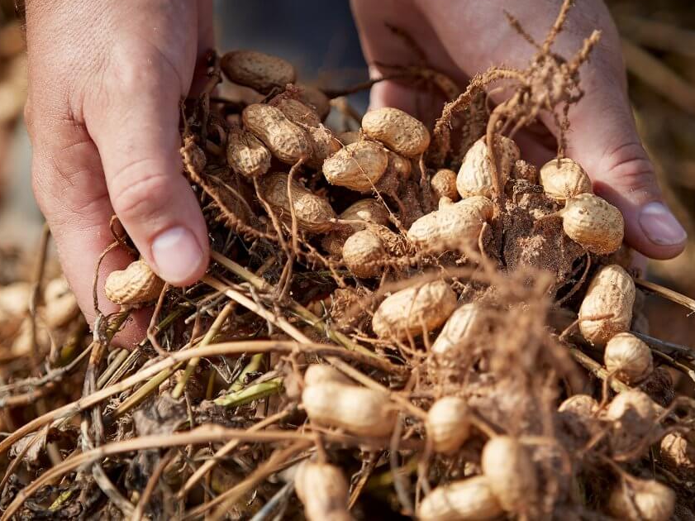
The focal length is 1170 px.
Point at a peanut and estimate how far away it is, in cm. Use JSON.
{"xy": [349, 408], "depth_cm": 35.2}
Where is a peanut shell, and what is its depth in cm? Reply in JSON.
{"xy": [415, 310], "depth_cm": 38.2}
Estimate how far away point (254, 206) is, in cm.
42.9
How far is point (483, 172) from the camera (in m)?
0.420
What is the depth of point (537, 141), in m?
0.512
